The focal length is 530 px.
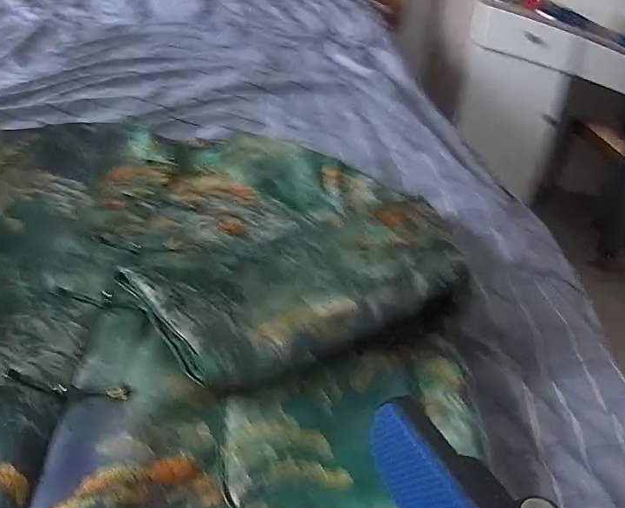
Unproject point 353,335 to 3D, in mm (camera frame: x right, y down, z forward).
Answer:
(30, 56, 370)

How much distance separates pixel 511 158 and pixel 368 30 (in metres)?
0.787

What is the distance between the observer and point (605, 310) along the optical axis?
1.603 meters

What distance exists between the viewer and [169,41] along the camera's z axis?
127.2 centimetres

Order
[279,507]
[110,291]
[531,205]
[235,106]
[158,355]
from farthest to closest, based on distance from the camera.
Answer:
[531,205] > [235,106] > [110,291] > [158,355] > [279,507]

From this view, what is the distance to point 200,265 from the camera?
0.431 m

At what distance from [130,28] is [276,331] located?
1318mm

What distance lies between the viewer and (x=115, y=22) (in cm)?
138.1

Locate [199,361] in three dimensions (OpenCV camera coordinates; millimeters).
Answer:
(-68, 67, 318)

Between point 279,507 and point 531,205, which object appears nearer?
point 279,507

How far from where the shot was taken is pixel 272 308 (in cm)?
38.6

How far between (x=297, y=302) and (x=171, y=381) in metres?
0.114

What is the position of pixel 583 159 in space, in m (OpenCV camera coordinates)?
(1.304, -0.406, 2.239)

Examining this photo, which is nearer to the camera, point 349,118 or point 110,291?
point 110,291

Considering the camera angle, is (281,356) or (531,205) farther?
(531,205)

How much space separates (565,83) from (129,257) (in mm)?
1825

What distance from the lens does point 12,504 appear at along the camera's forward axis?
9.07 inches

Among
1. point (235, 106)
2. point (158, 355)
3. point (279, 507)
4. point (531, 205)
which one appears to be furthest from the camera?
point (531, 205)

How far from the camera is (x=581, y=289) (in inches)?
24.32

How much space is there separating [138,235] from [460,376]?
1.042 ft

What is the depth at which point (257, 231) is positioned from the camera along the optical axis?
52.1cm

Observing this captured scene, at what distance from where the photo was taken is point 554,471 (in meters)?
0.354

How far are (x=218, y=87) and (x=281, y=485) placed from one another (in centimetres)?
82.6
